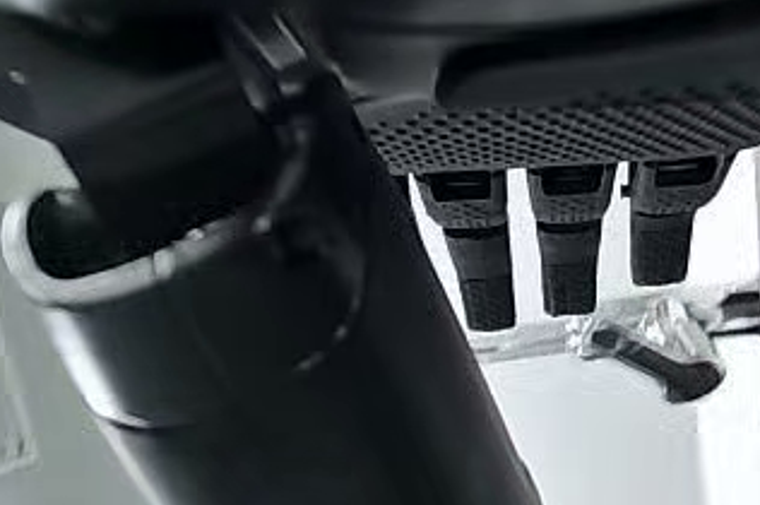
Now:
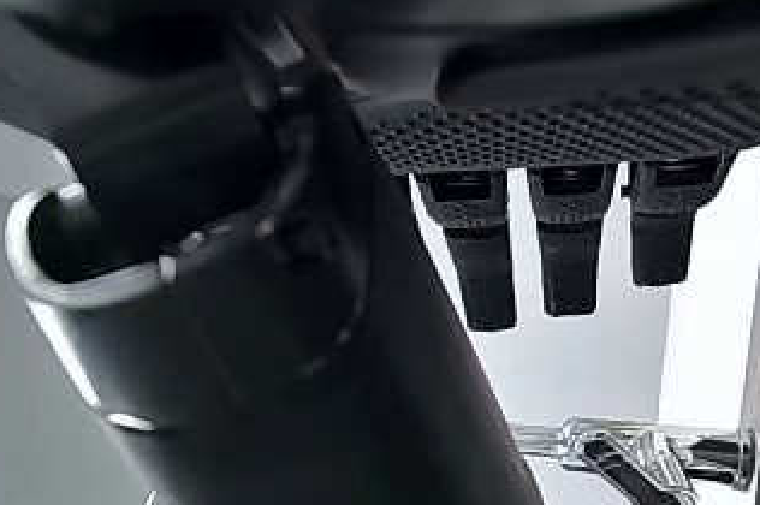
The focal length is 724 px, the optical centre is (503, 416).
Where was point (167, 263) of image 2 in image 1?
on the gripper
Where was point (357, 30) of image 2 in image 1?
on the gripper
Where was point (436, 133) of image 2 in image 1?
on the gripper
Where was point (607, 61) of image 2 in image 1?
on the gripper
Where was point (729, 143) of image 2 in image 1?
on the gripper
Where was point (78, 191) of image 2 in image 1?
on the gripper
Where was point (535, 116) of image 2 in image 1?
on the gripper
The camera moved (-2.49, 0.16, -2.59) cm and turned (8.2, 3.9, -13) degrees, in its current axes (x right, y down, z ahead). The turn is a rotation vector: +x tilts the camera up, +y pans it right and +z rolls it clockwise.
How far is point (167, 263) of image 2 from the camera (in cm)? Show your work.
Same point in image 1: it moves with the camera, so can't triangulate
Depth ≈ 5.8 cm
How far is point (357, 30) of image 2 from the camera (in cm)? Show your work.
Same point in image 1: it moves with the camera, so can't triangulate
Depth ≈ 5.8 cm
